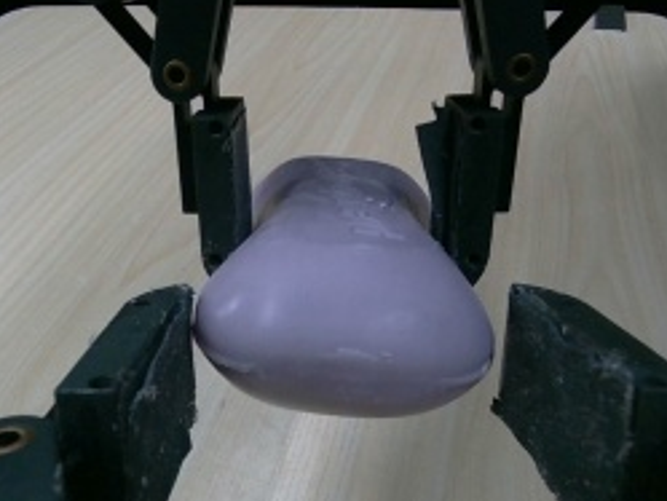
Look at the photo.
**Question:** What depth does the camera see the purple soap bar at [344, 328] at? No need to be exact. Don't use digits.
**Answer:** Ten centimetres.

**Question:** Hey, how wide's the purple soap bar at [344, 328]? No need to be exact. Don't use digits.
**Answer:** Five centimetres.

